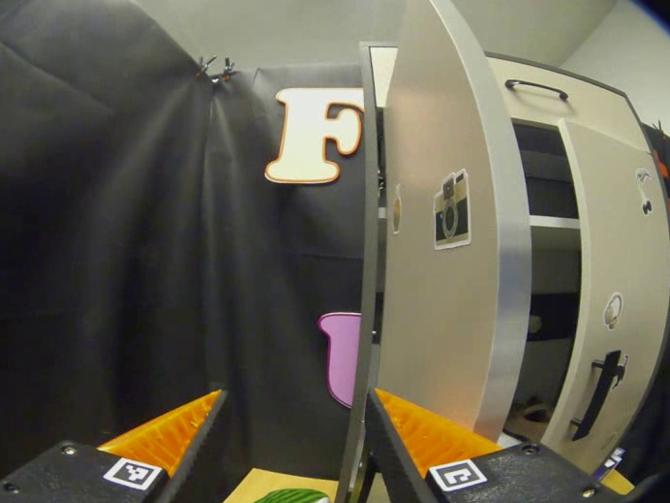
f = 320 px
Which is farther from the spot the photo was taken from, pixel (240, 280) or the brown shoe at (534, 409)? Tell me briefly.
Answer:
Pixel (240, 280) is further.
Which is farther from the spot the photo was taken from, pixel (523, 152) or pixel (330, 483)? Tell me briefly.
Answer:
Pixel (330, 483) is further.
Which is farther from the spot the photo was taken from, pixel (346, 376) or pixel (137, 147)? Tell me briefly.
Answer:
Pixel (346, 376) is further.
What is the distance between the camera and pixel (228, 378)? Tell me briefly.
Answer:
Depth: 65.0 cm.
